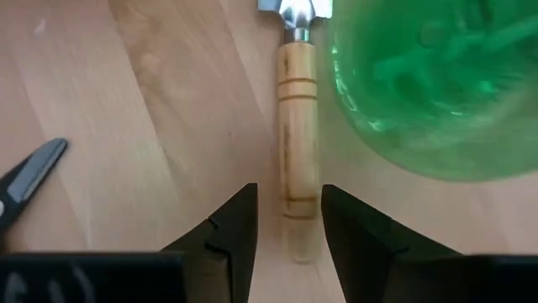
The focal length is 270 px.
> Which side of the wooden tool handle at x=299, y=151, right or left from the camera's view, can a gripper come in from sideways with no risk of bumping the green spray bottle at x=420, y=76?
left
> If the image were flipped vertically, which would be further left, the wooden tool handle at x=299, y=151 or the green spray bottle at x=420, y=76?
the wooden tool handle
